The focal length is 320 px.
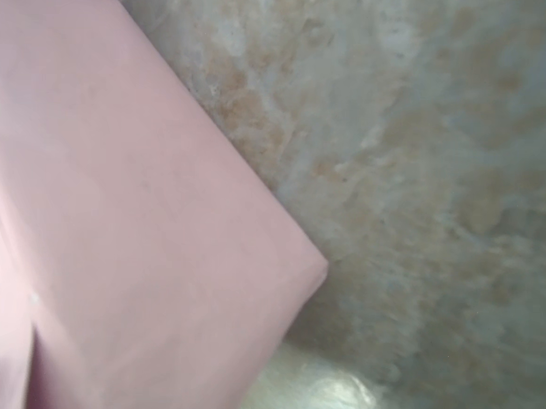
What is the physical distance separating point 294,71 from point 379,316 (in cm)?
7.1

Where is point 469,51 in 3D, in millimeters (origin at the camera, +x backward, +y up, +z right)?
(-85, 30, 40)

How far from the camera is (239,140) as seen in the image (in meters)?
0.11

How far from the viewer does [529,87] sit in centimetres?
8.1

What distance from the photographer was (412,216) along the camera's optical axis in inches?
3.61

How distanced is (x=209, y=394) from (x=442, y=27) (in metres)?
0.09

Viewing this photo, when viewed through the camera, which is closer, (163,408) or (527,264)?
(163,408)

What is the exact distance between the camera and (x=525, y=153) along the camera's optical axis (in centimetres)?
8.2

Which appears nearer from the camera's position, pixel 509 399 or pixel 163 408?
pixel 163 408

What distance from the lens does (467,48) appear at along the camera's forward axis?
0.278ft

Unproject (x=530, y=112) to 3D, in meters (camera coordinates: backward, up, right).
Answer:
(-0.081, 0.016, 0.049)

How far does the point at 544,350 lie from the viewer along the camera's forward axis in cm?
8.2

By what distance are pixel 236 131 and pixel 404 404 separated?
3.63 inches

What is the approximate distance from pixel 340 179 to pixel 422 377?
0.177 feet

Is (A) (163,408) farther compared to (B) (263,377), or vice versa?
(B) (263,377)

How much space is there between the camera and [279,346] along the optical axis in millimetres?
113

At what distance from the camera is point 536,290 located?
8.2 centimetres

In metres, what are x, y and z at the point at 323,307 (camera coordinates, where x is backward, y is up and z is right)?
(-0.104, -0.031, 0.015)

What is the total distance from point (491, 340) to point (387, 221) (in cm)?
3.3

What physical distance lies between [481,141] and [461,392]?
5.6 centimetres

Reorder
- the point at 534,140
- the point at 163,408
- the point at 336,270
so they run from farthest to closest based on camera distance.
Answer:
the point at 336,270 → the point at 534,140 → the point at 163,408

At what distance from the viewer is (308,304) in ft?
0.35

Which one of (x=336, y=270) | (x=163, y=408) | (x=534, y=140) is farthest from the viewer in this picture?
(x=336, y=270)
